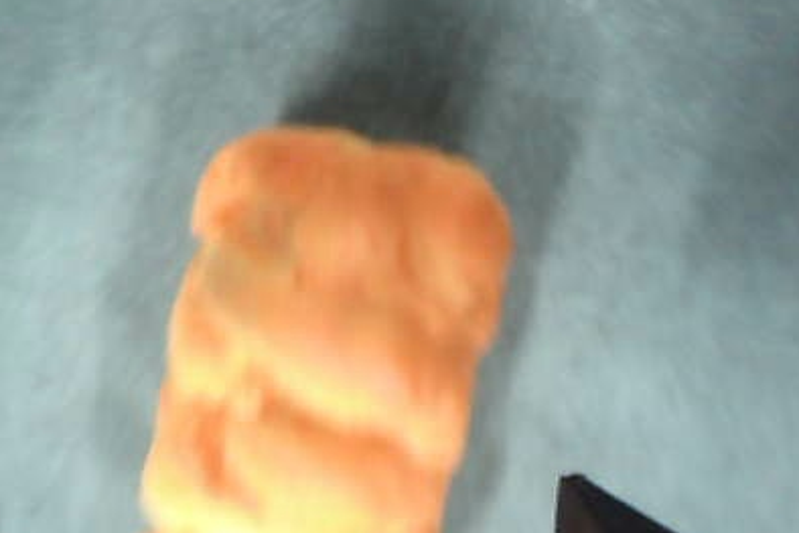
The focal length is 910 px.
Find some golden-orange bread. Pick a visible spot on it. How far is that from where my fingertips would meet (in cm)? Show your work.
Where the fingertips would meet: at (281, 508), depth ≈ 12.3 cm
Golden-orange bread: at (335, 313), depth ≈ 13.8 cm
Forward = object depth - fingertip depth = 13.8 - 12.3 = 1.5 cm
Right of the fingertips ≈ 0.8 cm
Down from the fingertips ≈ -2.6 cm
Straight-line distance = sqrt(forward^2 + right^2 + down^2) = sqrt(1.5^2 + 0.8^2 + (-2.6)^2) = 3.1 cm
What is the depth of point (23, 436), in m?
0.209
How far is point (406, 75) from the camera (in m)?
0.176
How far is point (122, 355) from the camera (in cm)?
20.0
